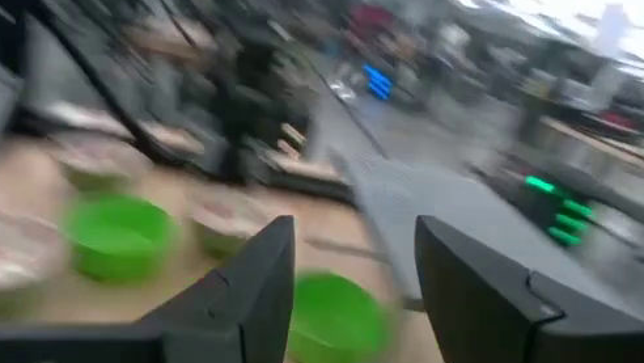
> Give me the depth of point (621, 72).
138.0 inches
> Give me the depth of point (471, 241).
3.5 inches
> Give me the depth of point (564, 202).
121.1 inches
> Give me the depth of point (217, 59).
21.9 inches
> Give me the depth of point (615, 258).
117.0 inches
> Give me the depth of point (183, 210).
23.7 inches
